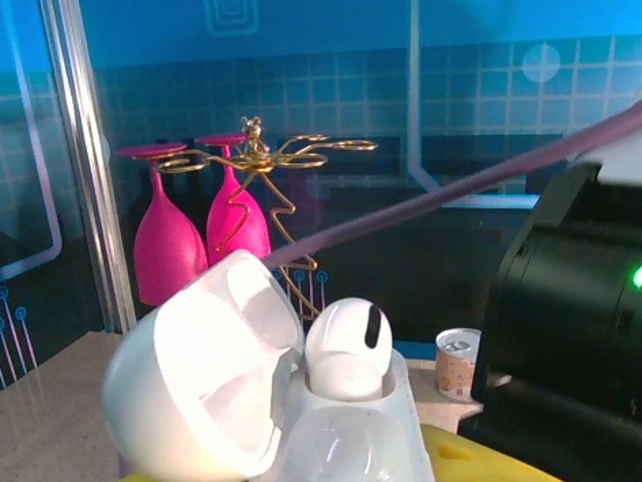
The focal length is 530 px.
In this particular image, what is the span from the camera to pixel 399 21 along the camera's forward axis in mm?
670

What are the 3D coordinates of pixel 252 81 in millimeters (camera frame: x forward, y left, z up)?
(742, 94, 220)

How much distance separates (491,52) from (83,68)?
0.573m

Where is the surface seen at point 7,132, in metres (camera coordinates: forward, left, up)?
(0.712, 0.416, 0.143)

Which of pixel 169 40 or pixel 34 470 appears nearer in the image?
pixel 34 470

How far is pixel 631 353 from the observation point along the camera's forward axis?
0.139m

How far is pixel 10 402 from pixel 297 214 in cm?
45.3

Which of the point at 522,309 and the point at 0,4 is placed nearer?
the point at 522,309

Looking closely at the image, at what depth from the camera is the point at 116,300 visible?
0.880 meters

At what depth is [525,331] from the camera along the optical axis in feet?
0.533

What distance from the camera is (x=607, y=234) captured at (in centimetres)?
15.9

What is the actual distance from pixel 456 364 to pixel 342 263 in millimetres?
243

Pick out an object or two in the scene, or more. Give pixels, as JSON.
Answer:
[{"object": "seated earbud", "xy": [350, 346]}, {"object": "lid", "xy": [204, 387]}]

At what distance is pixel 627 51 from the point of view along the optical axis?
613 mm

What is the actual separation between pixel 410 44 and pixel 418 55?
1.7cm

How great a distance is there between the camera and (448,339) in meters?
0.641

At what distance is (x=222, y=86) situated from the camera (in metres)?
0.756

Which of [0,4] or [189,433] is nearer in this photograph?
[189,433]
